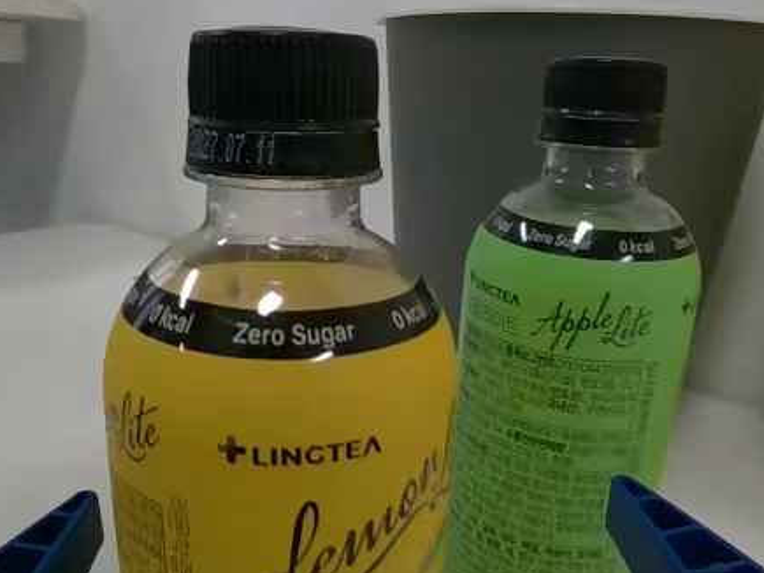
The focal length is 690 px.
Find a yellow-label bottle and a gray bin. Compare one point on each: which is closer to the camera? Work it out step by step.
Yellow-label bottle: at (280, 531), depth: about 10.3 cm
Gray bin: at (464, 125), depth: about 31.6 cm
Depths: 10.3 < 31.6
Closer to the camera: yellow-label bottle
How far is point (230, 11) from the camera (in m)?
0.61
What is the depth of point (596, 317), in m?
0.17
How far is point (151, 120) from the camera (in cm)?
71.4
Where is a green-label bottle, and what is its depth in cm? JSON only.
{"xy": [571, 443], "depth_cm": 17.7}
